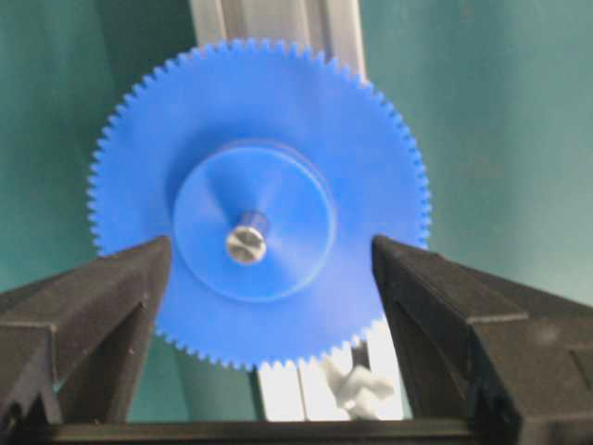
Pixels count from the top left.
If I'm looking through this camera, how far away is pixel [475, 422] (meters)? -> approximately 0.092 m
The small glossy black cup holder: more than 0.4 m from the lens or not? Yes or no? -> not in this picture
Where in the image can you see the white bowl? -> no white bowl in view
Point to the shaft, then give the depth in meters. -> [247, 243], 0.188 m
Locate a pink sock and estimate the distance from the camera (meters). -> not in this picture
